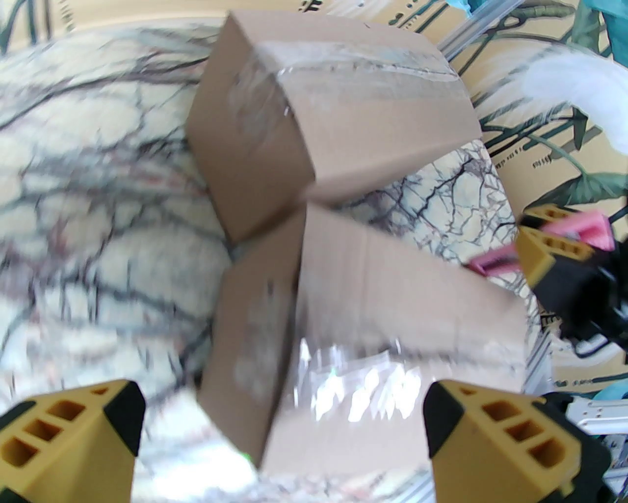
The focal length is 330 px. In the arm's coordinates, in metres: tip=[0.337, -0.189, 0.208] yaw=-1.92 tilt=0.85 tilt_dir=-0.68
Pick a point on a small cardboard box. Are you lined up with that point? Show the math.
Small cardboard box: pixel (297, 98)
Going straight down, the gripper lands at: (188, 360)
Gap right in the picture ≈ 0.027 m
Gap up in the picture ≈ 0.143 m
Picture right, in the arm's axes = (cos(yaw), sin(yaw)) = (cos(-1.92), sin(-1.92)) = (-0.342, -0.940)
Picture up, in the arm's axes = (-sin(yaw), cos(yaw)) = (0.940, -0.342)
Move = gap right × picture right + gap up × picture up = 0.027 × (-0.342, -0.940) + 0.143 × (0.940, -0.342) = (0.125, -0.074) m
Goal = tip + move = (0.337, -0.189) + (0.125, -0.074) = (0.462, -0.263) m
Length of the move = √(0.125² + (-0.074)²) = 0.145 m
Lined up (within 0.02 m)? 0.145 ≥ 0.02, so no
